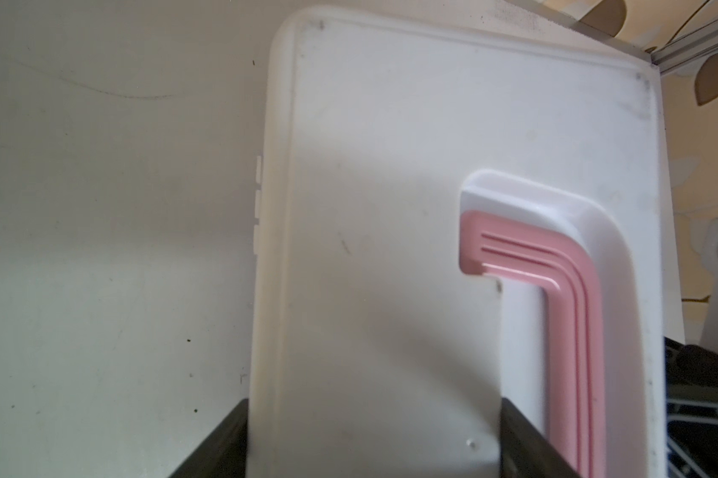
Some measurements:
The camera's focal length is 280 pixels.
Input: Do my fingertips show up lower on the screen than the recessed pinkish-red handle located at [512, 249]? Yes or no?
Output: Yes.
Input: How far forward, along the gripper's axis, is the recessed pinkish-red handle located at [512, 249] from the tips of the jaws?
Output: 2.3 centimetres.
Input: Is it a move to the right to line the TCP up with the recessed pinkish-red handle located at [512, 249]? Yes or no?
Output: Yes.
